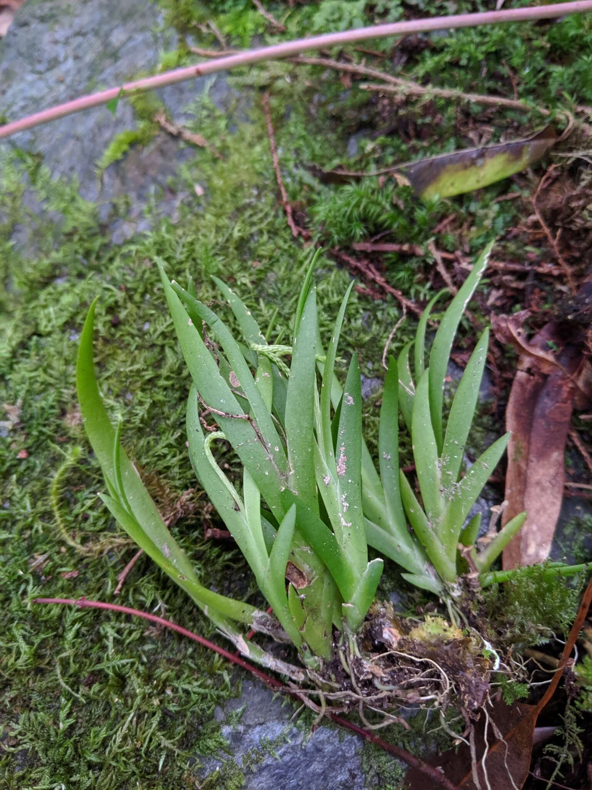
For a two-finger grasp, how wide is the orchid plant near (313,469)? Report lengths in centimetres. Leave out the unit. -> 13.5
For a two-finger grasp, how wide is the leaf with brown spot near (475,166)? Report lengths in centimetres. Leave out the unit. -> 1.4
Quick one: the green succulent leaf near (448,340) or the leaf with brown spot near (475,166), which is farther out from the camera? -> leaf with brown spot
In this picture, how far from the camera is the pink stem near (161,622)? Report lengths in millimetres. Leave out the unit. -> 153
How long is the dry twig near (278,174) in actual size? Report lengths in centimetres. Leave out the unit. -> 5.3
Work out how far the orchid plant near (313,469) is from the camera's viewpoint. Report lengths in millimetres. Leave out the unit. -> 139
